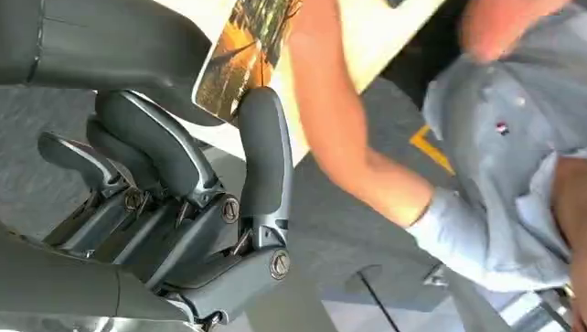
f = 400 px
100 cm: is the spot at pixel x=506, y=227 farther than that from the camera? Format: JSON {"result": false}
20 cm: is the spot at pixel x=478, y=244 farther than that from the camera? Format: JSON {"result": true}
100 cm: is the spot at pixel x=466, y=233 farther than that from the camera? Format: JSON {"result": false}
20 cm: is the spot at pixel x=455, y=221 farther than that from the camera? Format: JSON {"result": true}
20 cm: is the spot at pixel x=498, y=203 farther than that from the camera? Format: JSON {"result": true}
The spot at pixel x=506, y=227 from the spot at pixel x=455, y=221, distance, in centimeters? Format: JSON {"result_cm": 5.5}
